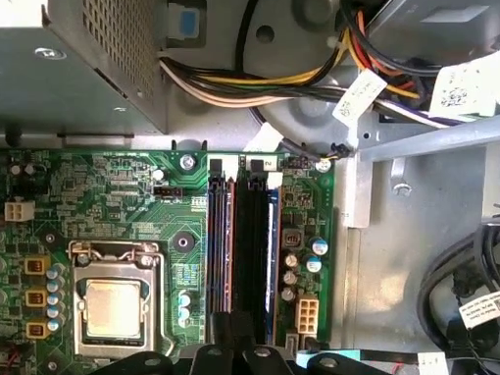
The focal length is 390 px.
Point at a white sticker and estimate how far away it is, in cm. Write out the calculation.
Pixel: (369, 84)
Edges: (348, 90), (369, 106)
Size in the image = √((369 − 348)² + (106 − 90)²) = 26 px
Real size ≈ 1.2 cm
Distance from the camera = focal length × real size ÷ size in the image = 390 × 1.2 ÷ 26 = 18.0 cm
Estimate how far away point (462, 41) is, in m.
0.167
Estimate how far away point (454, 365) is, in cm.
19.6
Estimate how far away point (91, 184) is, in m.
0.213
